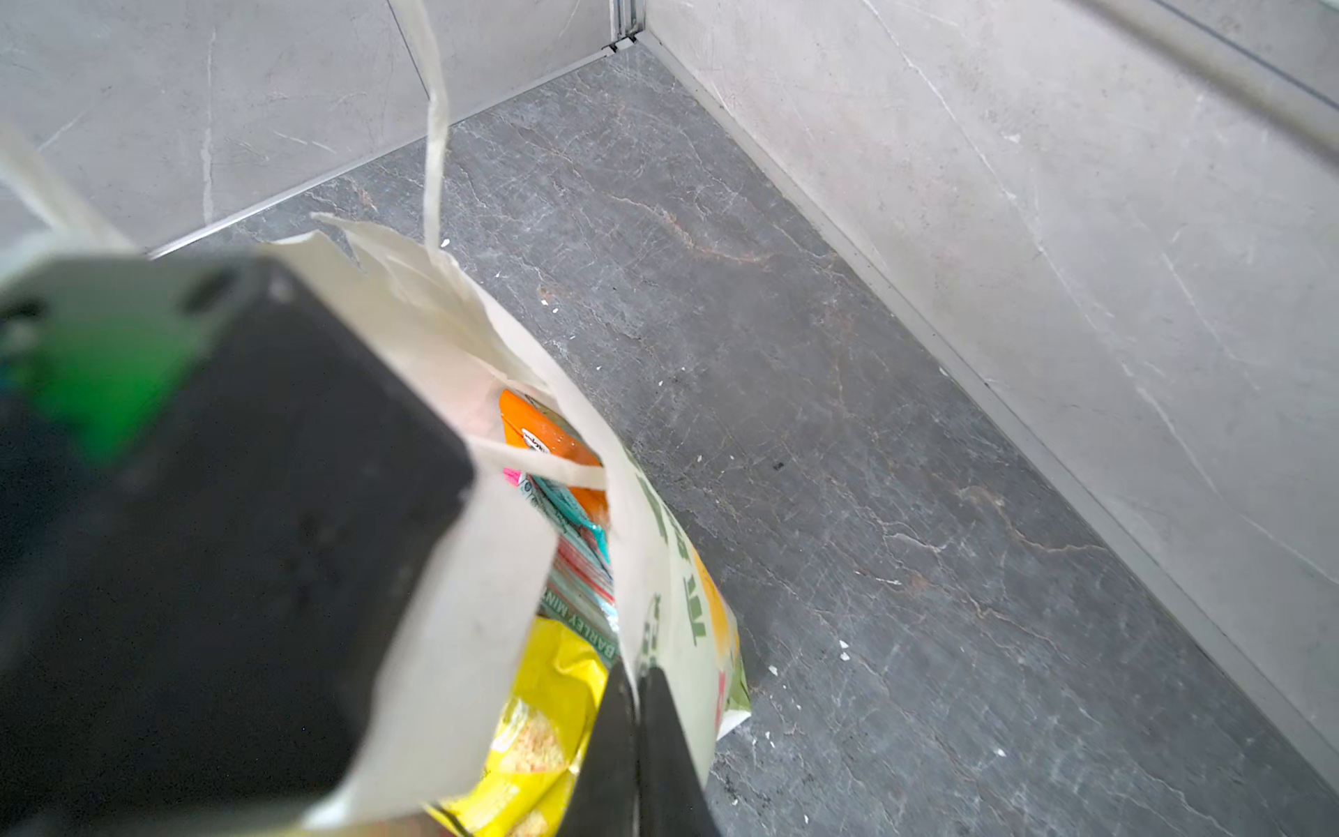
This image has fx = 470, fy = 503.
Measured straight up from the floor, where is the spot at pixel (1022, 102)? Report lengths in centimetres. Relative to the floor, the height of the spot at pixel (1022, 102) is 15.5 cm.
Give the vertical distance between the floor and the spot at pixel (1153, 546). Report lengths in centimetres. Relative to the floor, the height of the spot at pixel (1153, 546) is 0.0 cm.
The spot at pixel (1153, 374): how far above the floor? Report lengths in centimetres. Measured up from the floor, the spot at pixel (1153, 374) is at 8.6 cm.
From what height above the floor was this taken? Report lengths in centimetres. The camera is 36.7 cm above the floor.
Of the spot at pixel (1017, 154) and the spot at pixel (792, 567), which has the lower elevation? The one that's lower is the spot at pixel (792, 567).
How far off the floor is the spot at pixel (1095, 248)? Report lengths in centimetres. Measured up from the floor, the spot at pixel (1095, 248) is at 12.0 cm.
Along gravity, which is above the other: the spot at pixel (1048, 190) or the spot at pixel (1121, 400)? Of the spot at pixel (1048, 190) and the spot at pixel (1121, 400), the spot at pixel (1048, 190) is higher.
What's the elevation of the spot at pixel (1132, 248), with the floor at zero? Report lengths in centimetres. The spot at pixel (1132, 248) is 13.2 cm above the floor.
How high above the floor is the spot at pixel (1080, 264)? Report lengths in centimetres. Measured up from the floor, the spot at pixel (1080, 264) is at 10.7 cm.
